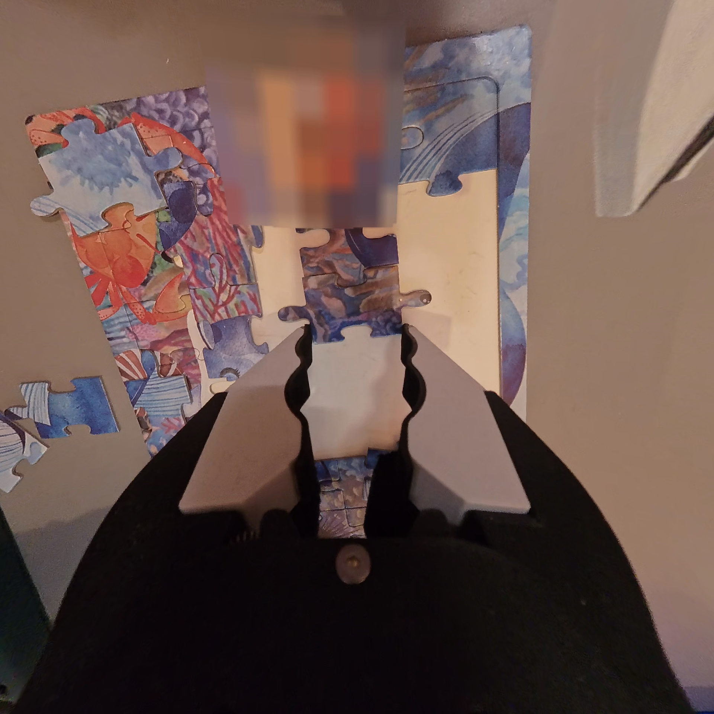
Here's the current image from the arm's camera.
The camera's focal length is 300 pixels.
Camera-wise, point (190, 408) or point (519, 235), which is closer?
point (519, 235)
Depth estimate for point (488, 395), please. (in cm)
9.1 cm
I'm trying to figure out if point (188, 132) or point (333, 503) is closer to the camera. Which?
point (188, 132)
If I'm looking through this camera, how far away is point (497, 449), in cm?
7.4 cm
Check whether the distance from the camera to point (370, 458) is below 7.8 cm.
no
